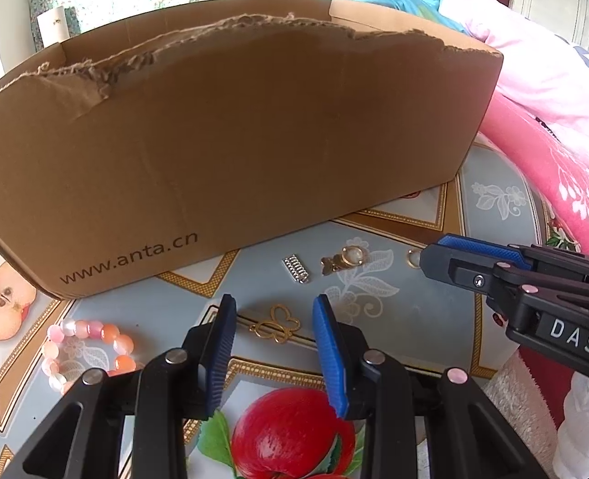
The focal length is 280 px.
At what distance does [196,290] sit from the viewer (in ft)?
0.43

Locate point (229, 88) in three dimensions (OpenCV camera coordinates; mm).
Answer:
(-19, -47, 77)

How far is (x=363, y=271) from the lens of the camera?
5.73 inches

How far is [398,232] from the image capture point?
0.541 ft

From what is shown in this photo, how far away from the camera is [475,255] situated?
0.11m

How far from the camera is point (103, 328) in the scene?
0.346ft

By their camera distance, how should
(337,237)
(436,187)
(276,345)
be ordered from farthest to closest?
(436,187), (337,237), (276,345)

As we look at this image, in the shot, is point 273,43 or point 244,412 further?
point 244,412

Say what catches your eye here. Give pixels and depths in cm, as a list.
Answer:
- bench (430, 318): 13.0 cm
- cardboard box (225, 149): 9.5 cm

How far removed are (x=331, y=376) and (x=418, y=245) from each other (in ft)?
0.35

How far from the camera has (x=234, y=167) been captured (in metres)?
0.10

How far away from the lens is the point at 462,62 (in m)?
0.10

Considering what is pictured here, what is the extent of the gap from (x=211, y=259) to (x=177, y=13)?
23.8cm

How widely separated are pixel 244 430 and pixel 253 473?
0.02 meters

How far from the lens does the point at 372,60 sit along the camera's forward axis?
3.49 inches

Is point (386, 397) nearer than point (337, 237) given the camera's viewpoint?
Yes

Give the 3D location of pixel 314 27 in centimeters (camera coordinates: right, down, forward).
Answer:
(0.8, -6.7, 7.0)

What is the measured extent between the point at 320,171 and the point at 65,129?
0.11 meters
